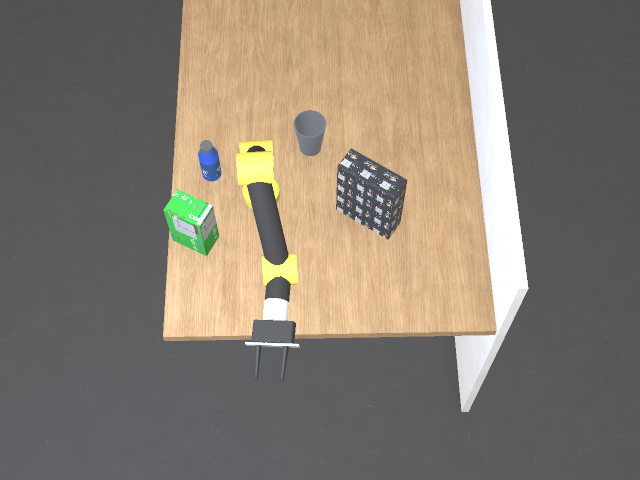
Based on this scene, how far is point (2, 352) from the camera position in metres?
2.79

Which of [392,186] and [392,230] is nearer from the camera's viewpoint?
[392,186]

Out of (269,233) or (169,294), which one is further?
(169,294)

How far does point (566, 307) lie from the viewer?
2.85 metres

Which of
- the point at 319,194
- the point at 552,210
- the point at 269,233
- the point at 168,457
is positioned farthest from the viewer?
the point at 552,210

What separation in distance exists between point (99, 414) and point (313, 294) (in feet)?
2.88

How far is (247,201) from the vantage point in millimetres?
2283

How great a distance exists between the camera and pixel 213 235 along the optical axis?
87.69 inches

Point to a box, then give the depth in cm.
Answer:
[370, 193], 213.2 cm

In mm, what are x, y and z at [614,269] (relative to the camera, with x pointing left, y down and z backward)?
(-912, 91, -2908)

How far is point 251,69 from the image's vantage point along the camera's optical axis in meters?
2.50

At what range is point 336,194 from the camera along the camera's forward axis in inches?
91.51

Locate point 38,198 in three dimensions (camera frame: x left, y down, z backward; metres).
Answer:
(0.907, -0.134, -3.023)

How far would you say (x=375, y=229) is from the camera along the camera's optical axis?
226.2 cm

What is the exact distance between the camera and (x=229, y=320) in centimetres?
217.2

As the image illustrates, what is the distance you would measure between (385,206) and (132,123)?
1318 millimetres

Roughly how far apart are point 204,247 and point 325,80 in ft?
1.95

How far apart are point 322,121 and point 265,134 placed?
0.564 ft
